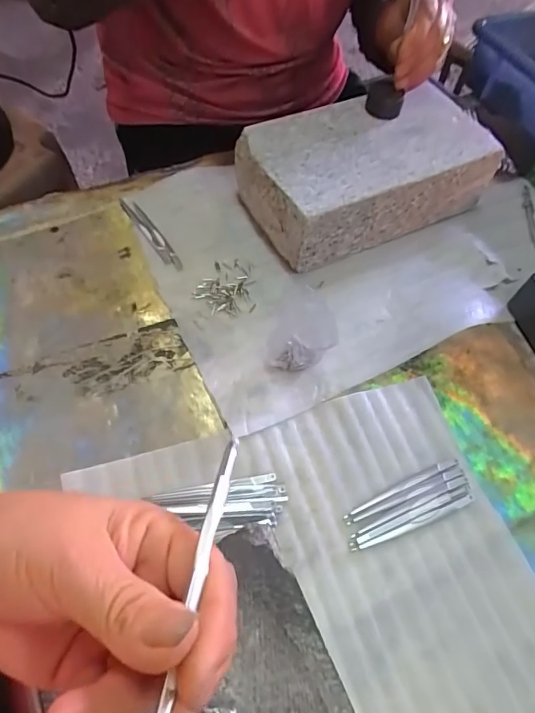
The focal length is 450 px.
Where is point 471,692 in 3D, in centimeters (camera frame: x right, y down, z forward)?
(13.5, 22.3, 29.4)

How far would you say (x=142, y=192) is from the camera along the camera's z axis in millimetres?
502

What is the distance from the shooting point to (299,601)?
26.5 cm

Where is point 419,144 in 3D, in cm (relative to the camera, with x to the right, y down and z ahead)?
(15.5, -21.6, 46.3)

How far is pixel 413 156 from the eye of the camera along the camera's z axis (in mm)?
453

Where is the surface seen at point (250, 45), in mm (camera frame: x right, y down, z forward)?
(-23, -399, 582)

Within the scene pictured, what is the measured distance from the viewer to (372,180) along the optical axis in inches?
16.98

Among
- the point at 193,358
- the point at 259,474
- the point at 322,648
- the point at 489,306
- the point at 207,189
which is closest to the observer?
the point at 322,648

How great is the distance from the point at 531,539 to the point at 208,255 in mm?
386

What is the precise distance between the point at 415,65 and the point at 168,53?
33.0 cm

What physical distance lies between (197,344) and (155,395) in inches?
2.44

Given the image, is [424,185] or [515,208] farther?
[515,208]

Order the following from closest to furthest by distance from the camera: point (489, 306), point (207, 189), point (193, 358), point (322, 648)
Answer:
point (322, 648)
point (193, 358)
point (489, 306)
point (207, 189)

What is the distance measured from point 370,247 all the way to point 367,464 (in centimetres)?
24.2

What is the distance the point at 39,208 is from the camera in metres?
0.483

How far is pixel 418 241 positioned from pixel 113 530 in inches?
17.61

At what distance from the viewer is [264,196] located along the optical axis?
45.8 centimetres

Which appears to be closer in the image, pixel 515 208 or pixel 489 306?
pixel 489 306

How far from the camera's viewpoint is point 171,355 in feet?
1.345

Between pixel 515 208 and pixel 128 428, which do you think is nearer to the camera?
pixel 128 428

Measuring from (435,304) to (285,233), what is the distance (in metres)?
0.166

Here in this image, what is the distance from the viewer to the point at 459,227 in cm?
51.4

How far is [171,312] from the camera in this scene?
43.2cm
